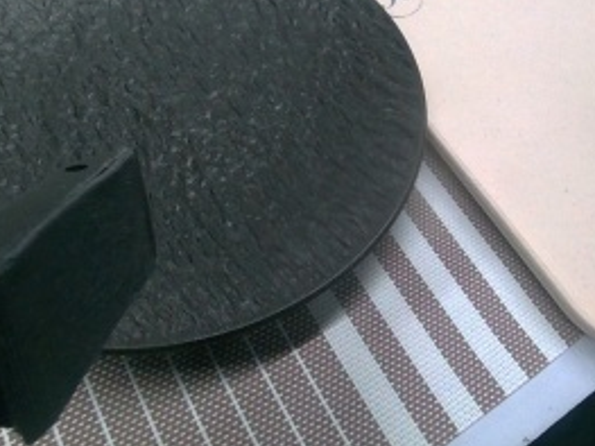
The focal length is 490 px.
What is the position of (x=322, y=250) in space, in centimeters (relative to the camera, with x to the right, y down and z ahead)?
(0.9, 0.9, 17.1)

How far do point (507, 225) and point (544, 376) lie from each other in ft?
0.196

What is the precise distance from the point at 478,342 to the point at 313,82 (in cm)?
12.7

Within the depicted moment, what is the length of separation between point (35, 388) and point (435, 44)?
9.24 inches

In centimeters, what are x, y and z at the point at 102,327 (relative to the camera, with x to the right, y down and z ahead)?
(-2.9, 1.6, 7.9)

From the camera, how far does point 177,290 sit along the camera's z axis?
16.7 cm

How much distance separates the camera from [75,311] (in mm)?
73

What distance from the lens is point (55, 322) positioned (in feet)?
0.229

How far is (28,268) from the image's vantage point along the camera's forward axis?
0.210ft

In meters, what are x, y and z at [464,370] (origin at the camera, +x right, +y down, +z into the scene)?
(0.061, 0.054, 0.174)

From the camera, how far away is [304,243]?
174mm

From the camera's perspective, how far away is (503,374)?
17.3 cm

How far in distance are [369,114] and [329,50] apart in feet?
0.131

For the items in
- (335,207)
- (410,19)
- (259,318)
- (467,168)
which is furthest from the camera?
(410,19)

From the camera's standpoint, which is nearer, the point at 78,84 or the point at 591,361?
the point at 591,361

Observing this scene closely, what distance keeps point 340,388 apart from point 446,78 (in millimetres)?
155

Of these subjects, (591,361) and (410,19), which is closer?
(591,361)

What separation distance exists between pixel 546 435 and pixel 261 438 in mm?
105

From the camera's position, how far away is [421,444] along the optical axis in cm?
16.3

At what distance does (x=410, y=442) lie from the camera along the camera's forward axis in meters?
0.163

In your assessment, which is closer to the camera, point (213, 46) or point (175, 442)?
point (175, 442)

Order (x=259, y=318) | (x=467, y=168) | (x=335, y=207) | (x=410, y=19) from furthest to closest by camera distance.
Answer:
(x=410, y=19)
(x=467, y=168)
(x=335, y=207)
(x=259, y=318)

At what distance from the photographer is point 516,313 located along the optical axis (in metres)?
0.183
